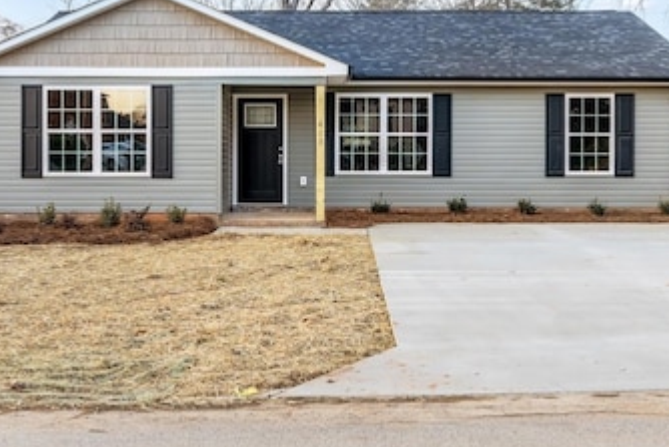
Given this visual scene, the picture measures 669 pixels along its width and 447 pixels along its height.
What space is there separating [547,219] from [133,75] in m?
7.97

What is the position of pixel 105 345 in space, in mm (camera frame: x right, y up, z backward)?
(-1764, -933, -6184)

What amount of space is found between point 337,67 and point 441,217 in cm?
366

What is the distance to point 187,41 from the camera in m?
13.4

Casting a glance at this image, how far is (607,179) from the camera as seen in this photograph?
15.7 metres

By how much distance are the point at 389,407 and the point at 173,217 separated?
9.23m

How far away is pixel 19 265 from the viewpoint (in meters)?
10.2

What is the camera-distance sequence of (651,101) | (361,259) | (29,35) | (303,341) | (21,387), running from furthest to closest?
1. (651,101)
2. (29,35)
3. (361,259)
4. (303,341)
5. (21,387)

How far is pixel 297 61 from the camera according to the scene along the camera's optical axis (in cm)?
1348

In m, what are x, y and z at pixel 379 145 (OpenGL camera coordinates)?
(0.89, 1.55, -15.76)

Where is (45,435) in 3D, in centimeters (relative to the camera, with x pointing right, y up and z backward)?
(-152, -111, -424)

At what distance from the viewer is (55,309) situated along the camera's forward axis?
7.50 meters

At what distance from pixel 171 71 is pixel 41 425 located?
9.75 meters

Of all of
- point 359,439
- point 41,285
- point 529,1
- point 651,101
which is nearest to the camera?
point 359,439

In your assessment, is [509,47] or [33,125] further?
[509,47]

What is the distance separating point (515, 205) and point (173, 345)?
1073cm

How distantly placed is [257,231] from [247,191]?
105 inches

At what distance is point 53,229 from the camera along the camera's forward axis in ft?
42.3

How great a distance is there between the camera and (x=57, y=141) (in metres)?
13.6

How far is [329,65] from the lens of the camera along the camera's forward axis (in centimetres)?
1340

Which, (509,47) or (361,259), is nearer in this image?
(361,259)

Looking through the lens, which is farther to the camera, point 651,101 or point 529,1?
point 529,1

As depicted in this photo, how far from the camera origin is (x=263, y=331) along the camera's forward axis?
21.6 ft
